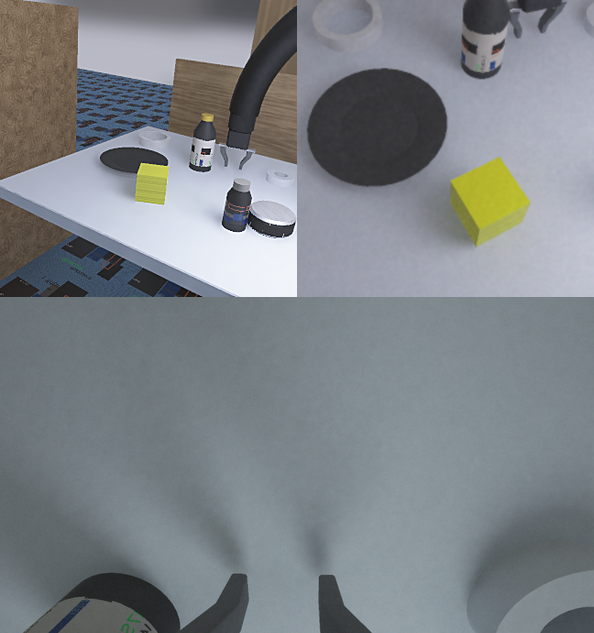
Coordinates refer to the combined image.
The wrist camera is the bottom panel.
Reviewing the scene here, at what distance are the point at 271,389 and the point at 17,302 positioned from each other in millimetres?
94

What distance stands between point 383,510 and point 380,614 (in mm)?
55

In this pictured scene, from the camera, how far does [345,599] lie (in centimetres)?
12.8

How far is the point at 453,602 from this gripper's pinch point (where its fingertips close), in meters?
0.08

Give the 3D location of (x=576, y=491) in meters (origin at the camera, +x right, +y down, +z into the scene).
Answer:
(0.112, 0.010, 0.108)

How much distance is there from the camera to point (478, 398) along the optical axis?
99 mm

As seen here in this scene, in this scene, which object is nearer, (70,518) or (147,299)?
(147,299)

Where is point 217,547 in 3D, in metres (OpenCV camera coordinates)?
(-0.036, 0.038, 0.123)

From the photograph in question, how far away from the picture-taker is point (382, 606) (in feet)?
0.42

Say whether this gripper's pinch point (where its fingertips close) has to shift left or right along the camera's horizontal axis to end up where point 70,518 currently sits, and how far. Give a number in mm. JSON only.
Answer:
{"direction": "left", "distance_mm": 95}

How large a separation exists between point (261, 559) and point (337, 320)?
0.334 feet

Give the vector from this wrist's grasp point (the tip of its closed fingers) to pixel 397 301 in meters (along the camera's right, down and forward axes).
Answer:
(0.040, -0.109, -0.026)

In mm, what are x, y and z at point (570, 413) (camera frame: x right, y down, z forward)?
(100, -19, 99)

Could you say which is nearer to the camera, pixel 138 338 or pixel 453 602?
pixel 138 338

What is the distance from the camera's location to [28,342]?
100mm

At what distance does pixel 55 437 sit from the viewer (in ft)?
0.36

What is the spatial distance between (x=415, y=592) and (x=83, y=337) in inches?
6.73

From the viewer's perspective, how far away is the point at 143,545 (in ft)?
0.41

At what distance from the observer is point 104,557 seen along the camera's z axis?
12.7 cm

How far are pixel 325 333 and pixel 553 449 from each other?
9.7cm

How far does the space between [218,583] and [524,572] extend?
0.13m

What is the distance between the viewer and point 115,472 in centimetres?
11.4

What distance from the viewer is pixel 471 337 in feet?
0.31
